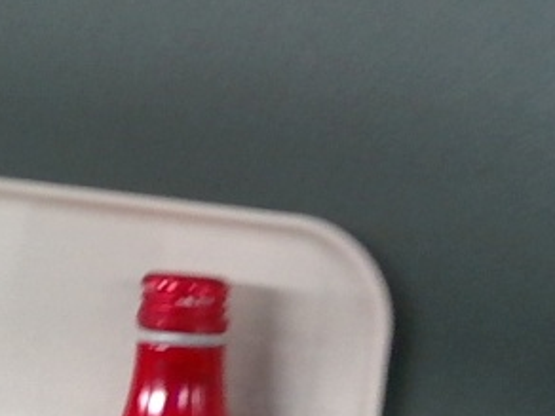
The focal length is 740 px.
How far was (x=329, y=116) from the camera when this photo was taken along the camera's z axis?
26.3 cm

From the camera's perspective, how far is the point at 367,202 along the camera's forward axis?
25.8 centimetres

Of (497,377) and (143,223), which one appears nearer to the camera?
(497,377)

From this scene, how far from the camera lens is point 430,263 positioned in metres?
0.253

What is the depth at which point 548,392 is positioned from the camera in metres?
0.243

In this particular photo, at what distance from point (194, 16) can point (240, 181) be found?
0.066 m

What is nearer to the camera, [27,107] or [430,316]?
[430,316]

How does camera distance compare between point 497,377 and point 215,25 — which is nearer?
point 497,377

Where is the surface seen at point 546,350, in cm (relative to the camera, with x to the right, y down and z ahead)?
(8.8, 4.7, 24.5)

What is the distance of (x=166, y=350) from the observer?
22.0 cm

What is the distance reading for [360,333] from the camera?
250 mm

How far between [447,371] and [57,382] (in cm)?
13.8

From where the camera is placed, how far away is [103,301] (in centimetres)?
26.4

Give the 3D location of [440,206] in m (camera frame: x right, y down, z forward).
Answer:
(0.056, -0.001, 0.255)

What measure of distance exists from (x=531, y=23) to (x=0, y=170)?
0.201 m

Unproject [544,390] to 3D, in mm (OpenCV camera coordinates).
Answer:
(87, 60, 243)

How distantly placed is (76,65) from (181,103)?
0.147 ft

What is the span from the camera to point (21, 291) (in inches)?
10.58

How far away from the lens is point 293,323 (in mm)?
254

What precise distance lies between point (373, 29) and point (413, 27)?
1.4 cm
